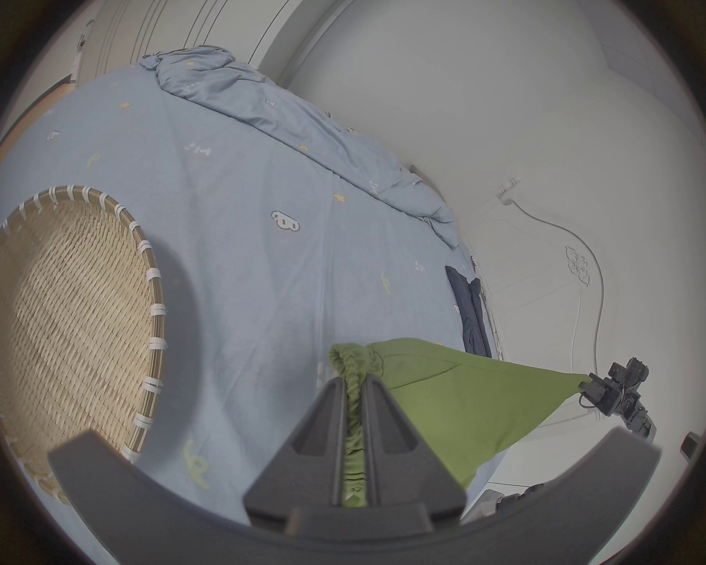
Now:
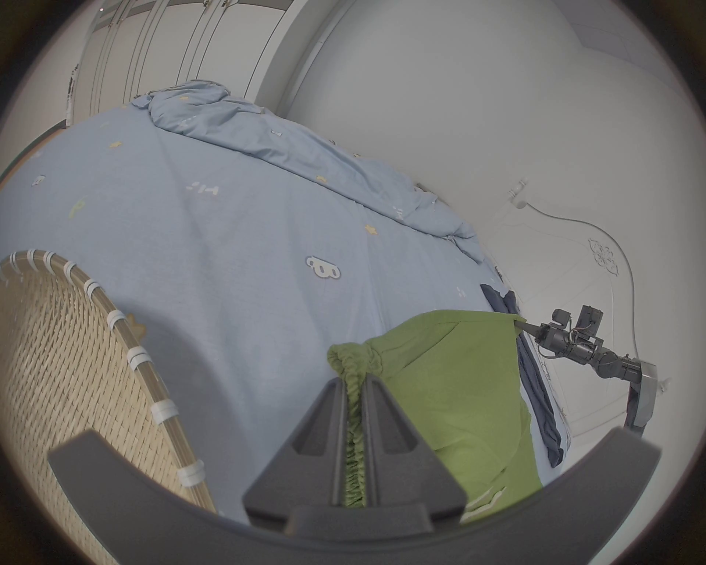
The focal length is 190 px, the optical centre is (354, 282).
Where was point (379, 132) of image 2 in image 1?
[380, 110]
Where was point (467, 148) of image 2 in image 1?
[466, 139]
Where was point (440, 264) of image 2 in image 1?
[404, 239]
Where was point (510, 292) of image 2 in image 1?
[476, 280]
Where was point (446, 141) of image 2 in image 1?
[446, 128]
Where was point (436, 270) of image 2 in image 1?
[398, 242]
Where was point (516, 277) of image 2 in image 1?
[490, 269]
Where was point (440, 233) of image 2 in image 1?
[415, 213]
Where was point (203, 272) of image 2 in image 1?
[191, 212]
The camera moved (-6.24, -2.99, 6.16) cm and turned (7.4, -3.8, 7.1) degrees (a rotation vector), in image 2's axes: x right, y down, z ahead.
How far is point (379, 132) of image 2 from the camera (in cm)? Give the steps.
Same point in image 1: (380, 110)
Lens distortion: too large to triangulate
Estimated depth ≈ 113.5 cm
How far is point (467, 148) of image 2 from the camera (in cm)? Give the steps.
Same point in image 1: (466, 139)
Lens distortion: too large to triangulate
Estimated depth ≈ 119.3 cm
